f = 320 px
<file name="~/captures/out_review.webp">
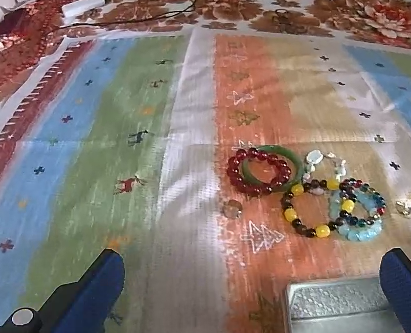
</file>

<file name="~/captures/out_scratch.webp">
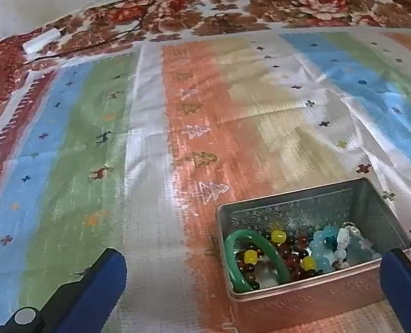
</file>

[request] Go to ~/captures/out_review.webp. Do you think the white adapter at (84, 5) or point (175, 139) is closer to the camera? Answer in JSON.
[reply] {"estimate": "point (175, 139)"}
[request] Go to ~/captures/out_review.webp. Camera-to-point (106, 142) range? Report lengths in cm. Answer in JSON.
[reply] {"estimate_cm": 40.6}
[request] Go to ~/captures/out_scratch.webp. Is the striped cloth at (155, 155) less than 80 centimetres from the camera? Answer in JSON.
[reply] {"estimate": true}
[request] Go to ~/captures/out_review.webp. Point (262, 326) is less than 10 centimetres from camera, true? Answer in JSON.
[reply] {"estimate": false}
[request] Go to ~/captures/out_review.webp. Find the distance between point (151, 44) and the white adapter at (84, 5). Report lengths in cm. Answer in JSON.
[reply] {"estimate_cm": 42.6}
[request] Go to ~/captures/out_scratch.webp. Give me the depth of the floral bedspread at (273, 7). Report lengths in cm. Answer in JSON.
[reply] {"estimate_cm": 93.0}
